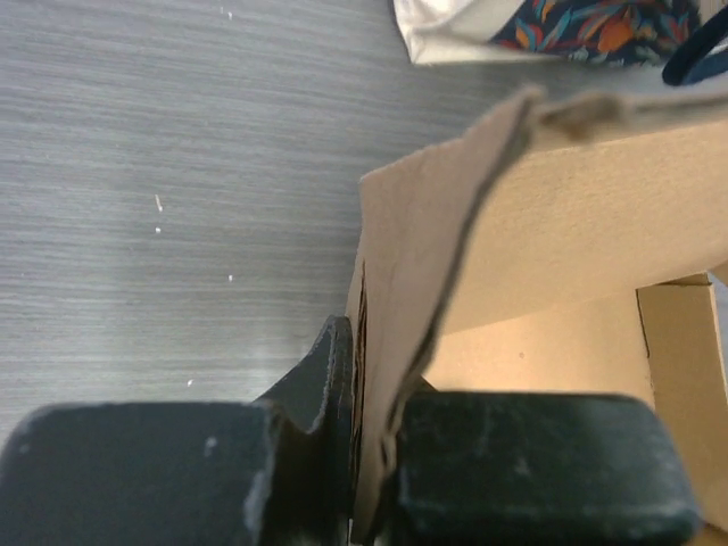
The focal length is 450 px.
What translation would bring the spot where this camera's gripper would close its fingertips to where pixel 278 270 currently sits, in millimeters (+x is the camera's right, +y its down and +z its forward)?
(-57, -22, 160)

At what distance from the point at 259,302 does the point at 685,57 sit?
285 millimetres

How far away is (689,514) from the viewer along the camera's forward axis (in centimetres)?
2.9

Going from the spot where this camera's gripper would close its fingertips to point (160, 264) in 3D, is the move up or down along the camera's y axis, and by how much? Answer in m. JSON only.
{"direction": "up", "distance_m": 0.025}

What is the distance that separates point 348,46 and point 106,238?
220 mm

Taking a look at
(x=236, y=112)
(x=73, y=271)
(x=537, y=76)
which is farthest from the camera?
(x=537, y=76)

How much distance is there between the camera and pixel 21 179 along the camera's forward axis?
0.888 feet

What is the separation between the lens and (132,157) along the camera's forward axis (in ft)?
0.948

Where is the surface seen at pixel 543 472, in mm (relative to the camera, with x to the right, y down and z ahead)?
(12, 14, 31)

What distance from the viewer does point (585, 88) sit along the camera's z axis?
39.2cm

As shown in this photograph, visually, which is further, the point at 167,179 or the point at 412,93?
the point at 412,93

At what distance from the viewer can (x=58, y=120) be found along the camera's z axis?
278 mm

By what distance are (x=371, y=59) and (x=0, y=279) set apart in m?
0.288

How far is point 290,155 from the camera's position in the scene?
0.317m

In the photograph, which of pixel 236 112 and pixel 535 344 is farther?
pixel 535 344

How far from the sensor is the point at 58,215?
275mm

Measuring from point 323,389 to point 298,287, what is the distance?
0.753ft

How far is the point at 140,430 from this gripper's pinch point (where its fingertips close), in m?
0.118

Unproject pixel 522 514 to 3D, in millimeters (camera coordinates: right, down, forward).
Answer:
(10, 16, 29)

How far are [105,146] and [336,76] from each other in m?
0.166

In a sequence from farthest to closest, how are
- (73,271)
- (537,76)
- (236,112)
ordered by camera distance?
(537,76)
(236,112)
(73,271)

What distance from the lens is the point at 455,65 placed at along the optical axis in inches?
14.13

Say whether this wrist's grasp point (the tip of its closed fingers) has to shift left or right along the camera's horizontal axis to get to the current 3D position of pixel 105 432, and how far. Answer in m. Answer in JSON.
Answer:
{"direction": "left", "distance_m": 0.016}

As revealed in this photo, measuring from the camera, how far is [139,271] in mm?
285

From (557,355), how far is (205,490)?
348mm

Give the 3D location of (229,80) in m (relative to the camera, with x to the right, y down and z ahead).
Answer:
(-0.095, -0.136, 0.309)

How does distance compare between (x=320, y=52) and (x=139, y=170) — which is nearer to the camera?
(x=139, y=170)
